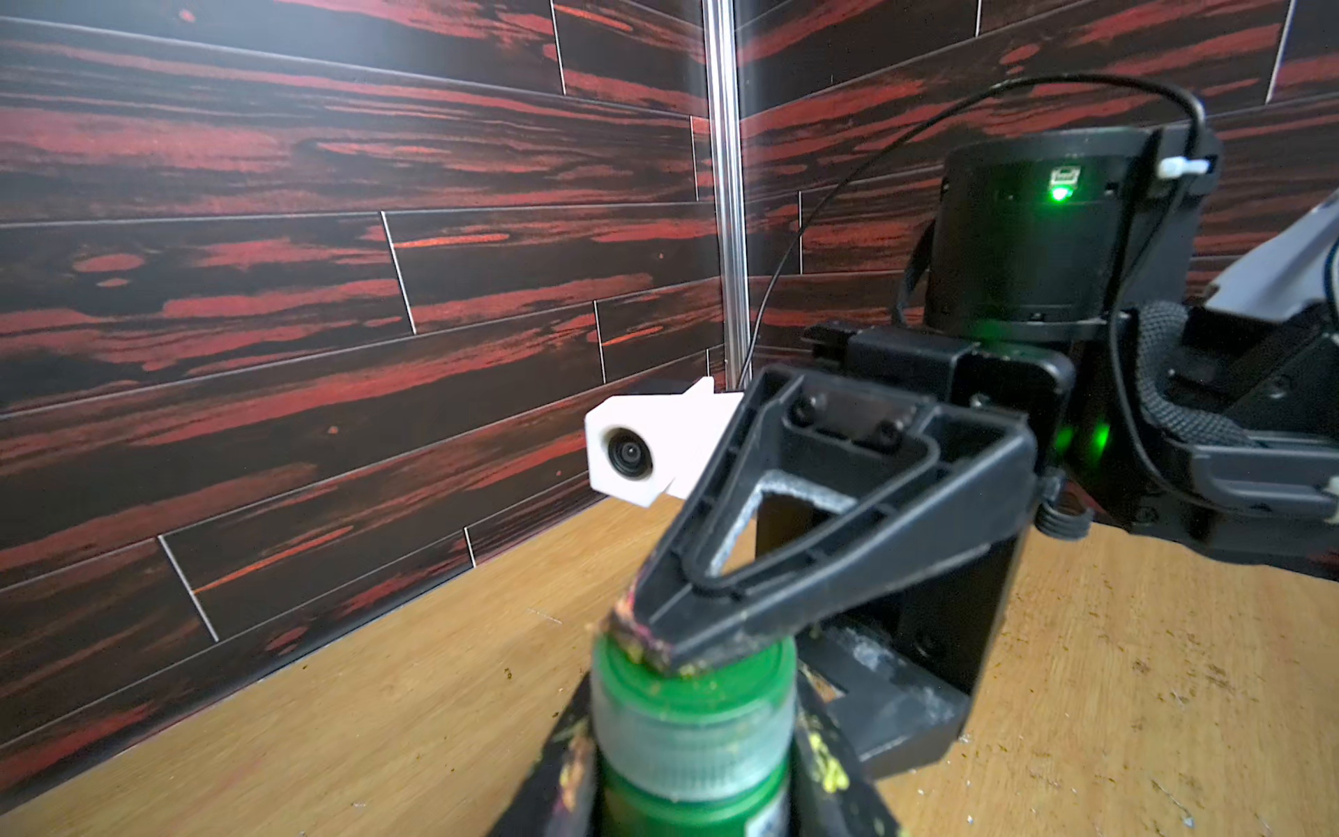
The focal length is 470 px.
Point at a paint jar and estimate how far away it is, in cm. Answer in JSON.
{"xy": [691, 794], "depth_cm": 6.6}
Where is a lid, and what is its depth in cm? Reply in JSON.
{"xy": [698, 685], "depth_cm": 7.0}
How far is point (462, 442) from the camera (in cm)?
53.8
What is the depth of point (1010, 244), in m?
0.138
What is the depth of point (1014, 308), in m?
0.140
